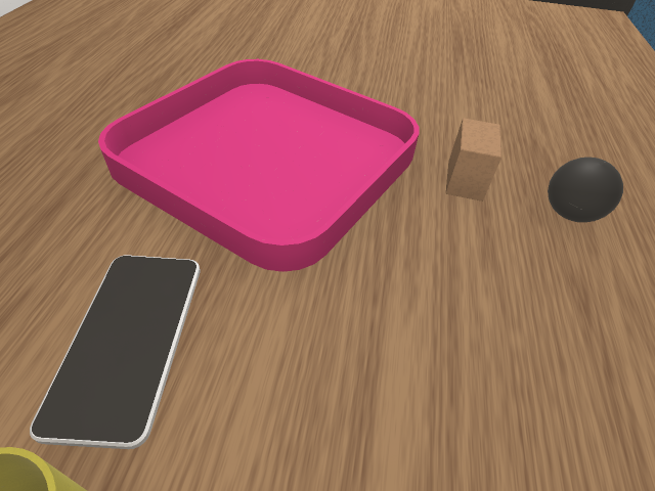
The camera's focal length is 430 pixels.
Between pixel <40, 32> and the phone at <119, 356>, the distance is 647 mm.
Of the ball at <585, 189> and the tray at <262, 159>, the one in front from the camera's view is the ball.
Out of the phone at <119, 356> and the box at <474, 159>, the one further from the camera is the box.
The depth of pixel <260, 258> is 382 mm.
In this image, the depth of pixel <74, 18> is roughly 735 mm.
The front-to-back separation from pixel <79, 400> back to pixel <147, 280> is 71 mm.
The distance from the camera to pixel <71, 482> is 225 mm.
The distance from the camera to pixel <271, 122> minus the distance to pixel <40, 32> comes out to -144 mm.
